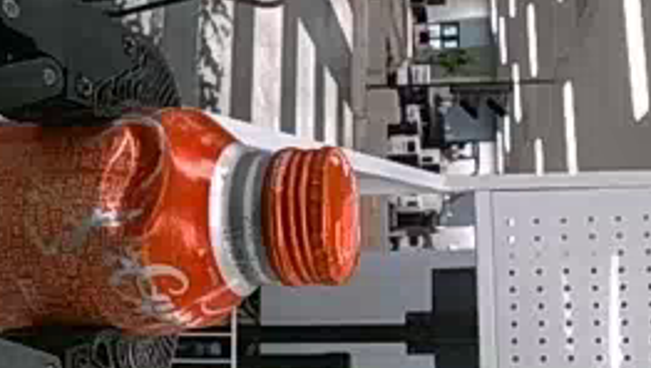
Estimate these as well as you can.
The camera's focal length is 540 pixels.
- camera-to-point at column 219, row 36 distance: 303.6 cm
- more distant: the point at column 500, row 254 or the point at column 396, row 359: the point at column 396, row 359
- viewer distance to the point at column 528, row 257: 49.0 cm
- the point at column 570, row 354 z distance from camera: 46.6 cm
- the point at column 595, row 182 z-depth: 49.0 cm
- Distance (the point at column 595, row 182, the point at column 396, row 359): 170.9 cm
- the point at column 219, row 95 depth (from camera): 299.1 cm
